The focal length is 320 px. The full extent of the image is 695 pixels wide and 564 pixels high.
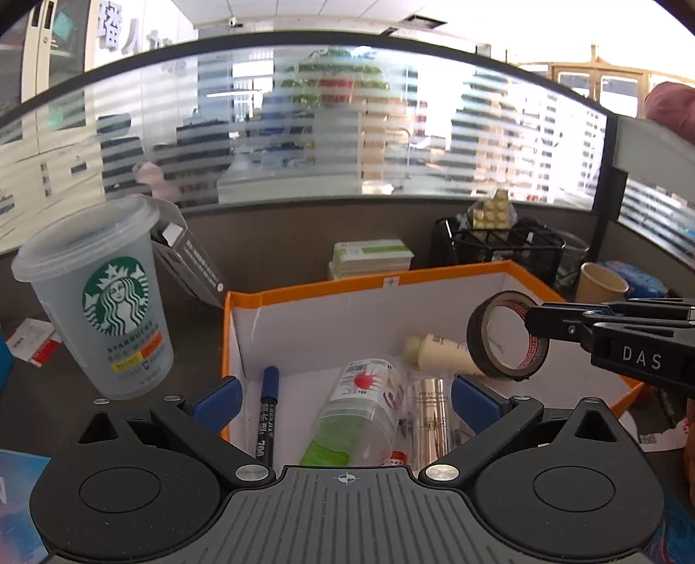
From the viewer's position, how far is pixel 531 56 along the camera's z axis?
131.17 inches

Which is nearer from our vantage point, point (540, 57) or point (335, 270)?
point (335, 270)

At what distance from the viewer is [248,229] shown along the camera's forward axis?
0.392m

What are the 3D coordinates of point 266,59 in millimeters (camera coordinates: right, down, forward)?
(-95, -278, 291)

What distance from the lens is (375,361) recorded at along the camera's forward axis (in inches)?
10.31

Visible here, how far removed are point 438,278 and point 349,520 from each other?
27.1 cm

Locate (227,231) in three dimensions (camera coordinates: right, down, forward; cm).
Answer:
(-15.4, -8.7, 38.7)

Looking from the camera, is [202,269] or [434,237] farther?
[434,237]

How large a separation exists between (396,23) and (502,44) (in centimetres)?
174.7

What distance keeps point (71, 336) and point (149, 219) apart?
129 mm

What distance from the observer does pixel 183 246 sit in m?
0.283

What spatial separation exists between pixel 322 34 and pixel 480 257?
0.333 m

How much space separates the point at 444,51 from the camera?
31.8 cm

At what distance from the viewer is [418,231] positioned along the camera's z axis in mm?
443

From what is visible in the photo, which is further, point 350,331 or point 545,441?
point 350,331

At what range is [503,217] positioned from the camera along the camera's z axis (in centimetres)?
43.8

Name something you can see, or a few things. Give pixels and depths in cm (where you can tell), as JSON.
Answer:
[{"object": "shiny tube", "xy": [429, 416], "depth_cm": 22.3}, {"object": "cup", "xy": [97, 295], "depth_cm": 20.5}, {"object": "marker", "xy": [266, 414], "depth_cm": 25.8}, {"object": "clear bottle", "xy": [356, 412]}, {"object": "cream tube", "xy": [443, 351], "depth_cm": 29.7}, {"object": "box", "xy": [312, 290], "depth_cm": 26.7}]

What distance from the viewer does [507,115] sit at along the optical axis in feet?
1.246
